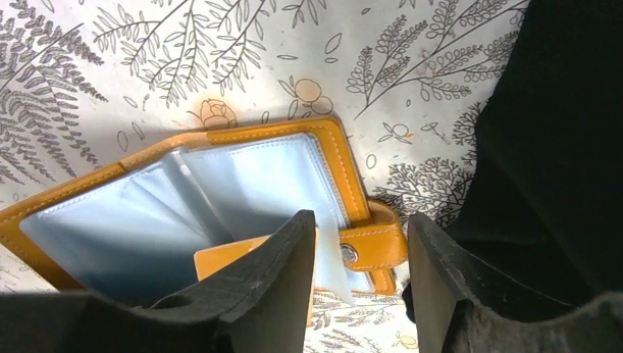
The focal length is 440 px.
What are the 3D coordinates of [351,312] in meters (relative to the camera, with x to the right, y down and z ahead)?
(0.023, 0.077, 0.251)

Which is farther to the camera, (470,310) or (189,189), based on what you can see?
(189,189)

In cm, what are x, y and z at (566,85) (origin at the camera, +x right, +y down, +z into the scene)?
(7.4, -2.7, 12.0)

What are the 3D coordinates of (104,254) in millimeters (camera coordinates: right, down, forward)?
(-92, 35, 210)

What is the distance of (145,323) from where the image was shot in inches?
1.73

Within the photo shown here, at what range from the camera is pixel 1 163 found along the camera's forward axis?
0.842 ft

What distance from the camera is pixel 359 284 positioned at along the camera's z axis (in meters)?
0.222

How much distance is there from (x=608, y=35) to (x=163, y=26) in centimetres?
14.3

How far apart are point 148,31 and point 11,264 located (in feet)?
0.751

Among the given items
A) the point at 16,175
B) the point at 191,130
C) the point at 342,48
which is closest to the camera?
the point at 342,48

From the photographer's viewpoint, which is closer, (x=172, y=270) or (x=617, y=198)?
(x=617, y=198)

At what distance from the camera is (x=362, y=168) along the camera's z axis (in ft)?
0.583

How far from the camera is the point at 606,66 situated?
11.0 cm

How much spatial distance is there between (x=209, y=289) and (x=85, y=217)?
13.6 cm

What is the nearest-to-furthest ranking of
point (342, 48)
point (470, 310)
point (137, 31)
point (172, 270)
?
1. point (470, 310)
2. point (342, 48)
3. point (137, 31)
4. point (172, 270)

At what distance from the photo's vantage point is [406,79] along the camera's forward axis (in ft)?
0.477

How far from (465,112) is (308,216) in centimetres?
6.4

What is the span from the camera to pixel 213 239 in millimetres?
216

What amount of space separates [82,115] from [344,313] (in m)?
0.168

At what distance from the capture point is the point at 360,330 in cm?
26.1

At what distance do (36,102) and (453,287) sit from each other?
209 mm

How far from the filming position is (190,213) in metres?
0.207

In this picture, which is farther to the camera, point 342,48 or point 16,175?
point 16,175
